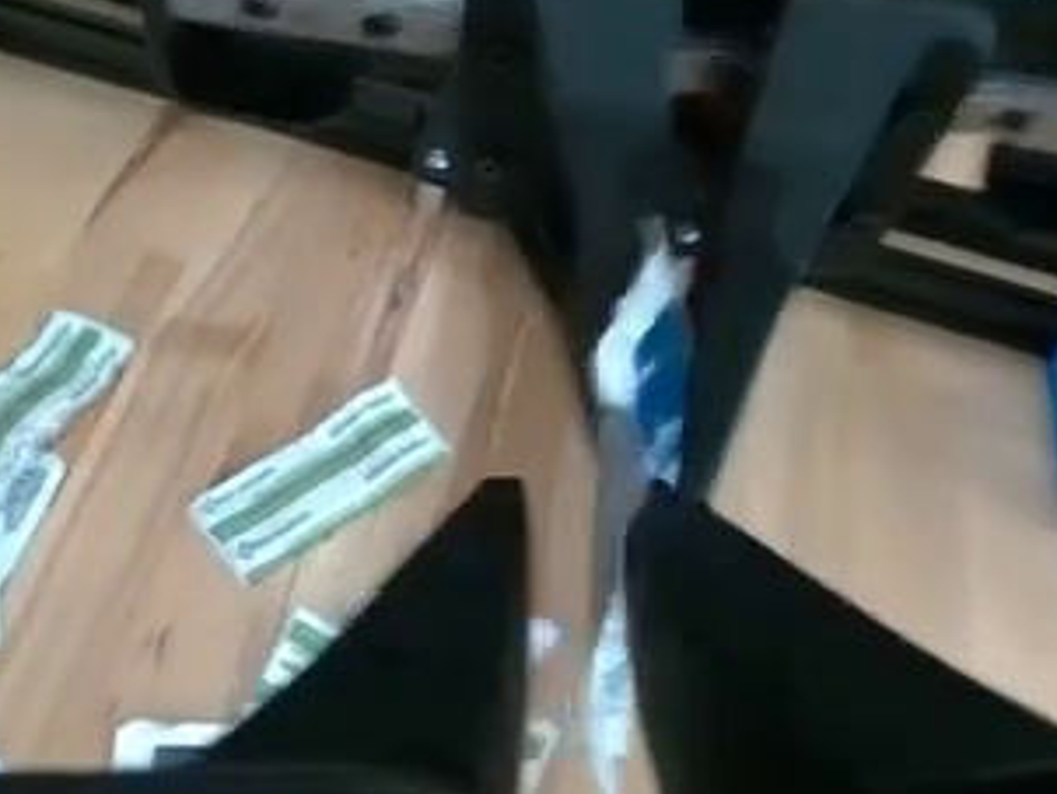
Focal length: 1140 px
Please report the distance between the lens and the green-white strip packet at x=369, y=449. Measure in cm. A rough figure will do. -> It's about 39cm away.
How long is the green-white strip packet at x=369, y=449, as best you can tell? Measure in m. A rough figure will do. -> Probably 0.08m.
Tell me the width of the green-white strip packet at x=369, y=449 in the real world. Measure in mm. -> It measures about 33mm.
